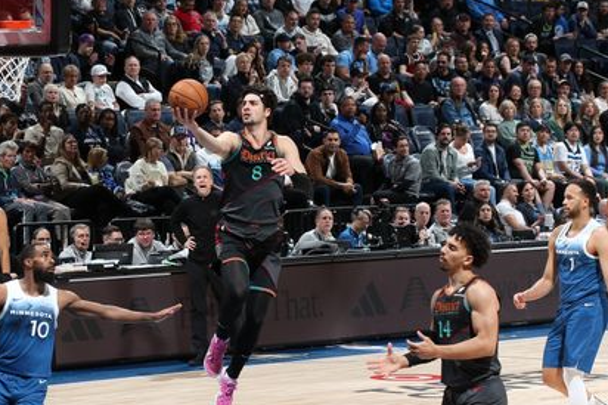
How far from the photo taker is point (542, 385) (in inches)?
677

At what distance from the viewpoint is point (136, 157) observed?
2100cm

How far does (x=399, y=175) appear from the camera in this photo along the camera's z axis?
2313 centimetres

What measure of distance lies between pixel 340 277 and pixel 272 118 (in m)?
2.84

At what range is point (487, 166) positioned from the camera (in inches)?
964

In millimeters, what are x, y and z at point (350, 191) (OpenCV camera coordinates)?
(584, -138, 22453)

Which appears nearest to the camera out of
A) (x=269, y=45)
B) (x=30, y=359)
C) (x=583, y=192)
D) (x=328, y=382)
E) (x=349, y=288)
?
(x=30, y=359)

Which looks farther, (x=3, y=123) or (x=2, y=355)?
(x=3, y=123)

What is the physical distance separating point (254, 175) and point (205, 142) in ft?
2.59

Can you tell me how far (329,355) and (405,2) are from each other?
30.5 ft

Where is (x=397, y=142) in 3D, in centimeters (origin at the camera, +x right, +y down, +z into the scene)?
(125, -80, 2387)

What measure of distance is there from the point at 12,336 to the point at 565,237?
446cm

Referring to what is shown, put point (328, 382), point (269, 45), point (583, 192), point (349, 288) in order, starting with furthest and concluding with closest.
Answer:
1. point (269, 45)
2. point (349, 288)
3. point (328, 382)
4. point (583, 192)

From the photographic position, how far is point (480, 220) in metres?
22.5

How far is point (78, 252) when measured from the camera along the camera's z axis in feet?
62.2

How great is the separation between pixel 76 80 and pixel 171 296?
343 centimetres

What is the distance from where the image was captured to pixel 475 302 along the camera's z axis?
943cm

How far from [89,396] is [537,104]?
11.3 meters

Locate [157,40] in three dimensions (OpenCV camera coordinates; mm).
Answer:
(-1915, -2106, 23217)

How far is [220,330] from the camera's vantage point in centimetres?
1335

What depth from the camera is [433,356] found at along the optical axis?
9099 mm

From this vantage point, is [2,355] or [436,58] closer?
[2,355]

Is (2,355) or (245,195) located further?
(245,195)
